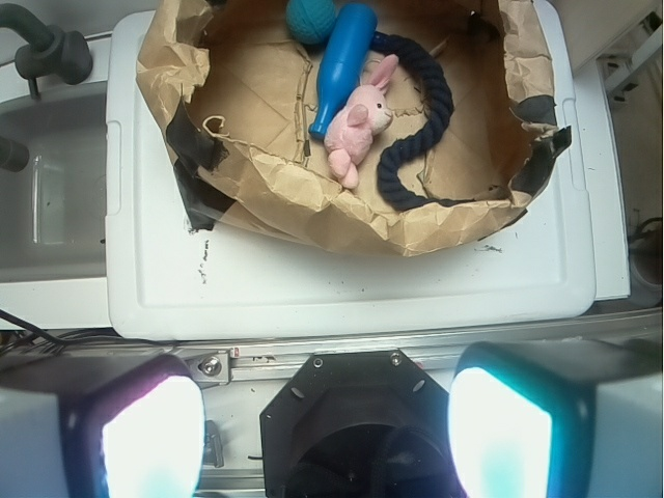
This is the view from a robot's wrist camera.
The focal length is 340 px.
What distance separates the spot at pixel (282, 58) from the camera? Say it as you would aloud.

Twenty-nine centimetres.

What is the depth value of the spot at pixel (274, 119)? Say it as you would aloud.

Twenty-eight centimetres.

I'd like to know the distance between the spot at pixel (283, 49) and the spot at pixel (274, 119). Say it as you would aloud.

Six centimetres.

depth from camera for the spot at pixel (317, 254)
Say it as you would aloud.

Twenty-eight centimetres.

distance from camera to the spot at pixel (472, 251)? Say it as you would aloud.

Twenty-eight centimetres.

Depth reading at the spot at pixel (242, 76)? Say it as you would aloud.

Twenty-nine centimetres.

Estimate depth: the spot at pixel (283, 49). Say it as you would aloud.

Twenty-nine centimetres.

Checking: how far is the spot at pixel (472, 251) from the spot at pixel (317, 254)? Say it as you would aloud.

Thirteen centimetres.

